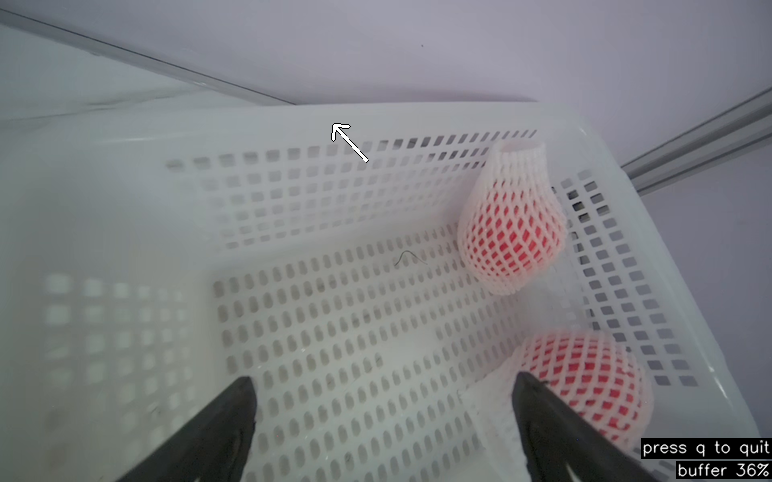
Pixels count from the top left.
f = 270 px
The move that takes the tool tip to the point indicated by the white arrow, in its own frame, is 3 cm left, 7 cm up and 9 cm forward.
